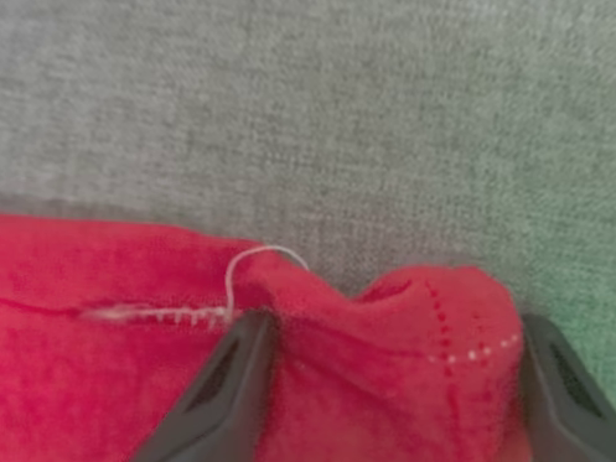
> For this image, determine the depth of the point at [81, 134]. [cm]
Looking through the camera, the point at [81, 134] is about 11.3 cm away.
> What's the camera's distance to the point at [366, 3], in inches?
The point at [366, 3] has a depth from the camera of 4.0 in.
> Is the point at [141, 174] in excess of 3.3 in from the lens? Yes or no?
yes
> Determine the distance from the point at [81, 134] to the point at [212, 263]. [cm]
Measured in 3D, the distance from the point at [81, 134] to the point at [212, 263] is 3.4 cm.
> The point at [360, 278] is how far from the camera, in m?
The depth of the point at [360, 278] is 0.106 m.
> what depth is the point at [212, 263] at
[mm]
Relative to the camera, the point at [212, 263] sits at a depth of 105 mm.
